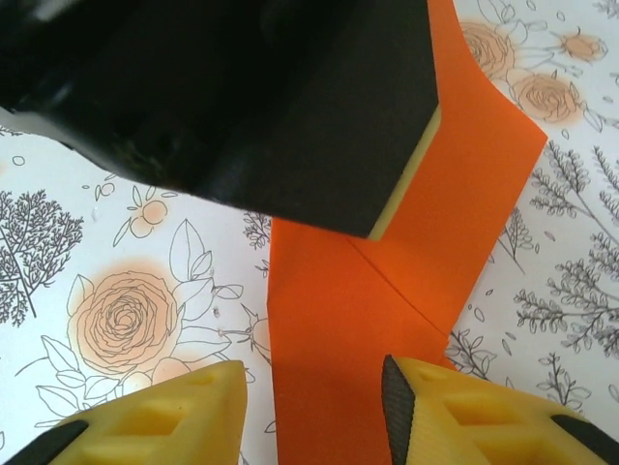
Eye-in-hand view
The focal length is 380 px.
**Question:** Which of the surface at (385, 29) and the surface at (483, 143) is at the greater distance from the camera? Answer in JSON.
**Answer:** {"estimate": "surface at (483, 143)"}

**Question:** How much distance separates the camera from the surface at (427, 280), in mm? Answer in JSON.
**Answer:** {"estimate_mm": 142}

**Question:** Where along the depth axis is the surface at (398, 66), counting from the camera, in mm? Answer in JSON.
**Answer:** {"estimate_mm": 70}

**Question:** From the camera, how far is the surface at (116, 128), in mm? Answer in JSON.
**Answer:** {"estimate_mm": 43}

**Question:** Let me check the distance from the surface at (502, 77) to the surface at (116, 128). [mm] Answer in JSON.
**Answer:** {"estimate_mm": 185}

